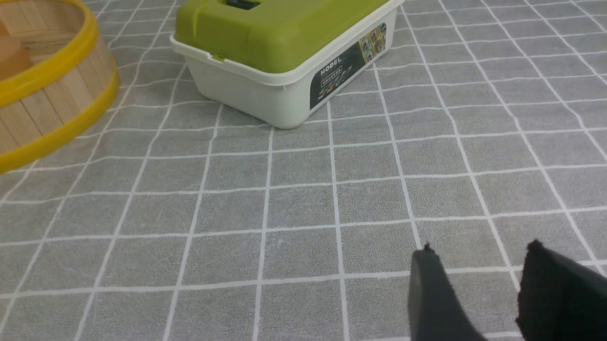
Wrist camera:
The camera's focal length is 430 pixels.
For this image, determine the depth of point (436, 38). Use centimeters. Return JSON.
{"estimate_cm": 49.0}
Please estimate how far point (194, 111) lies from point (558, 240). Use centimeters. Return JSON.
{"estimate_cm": 33.7}
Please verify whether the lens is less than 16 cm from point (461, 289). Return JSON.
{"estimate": false}
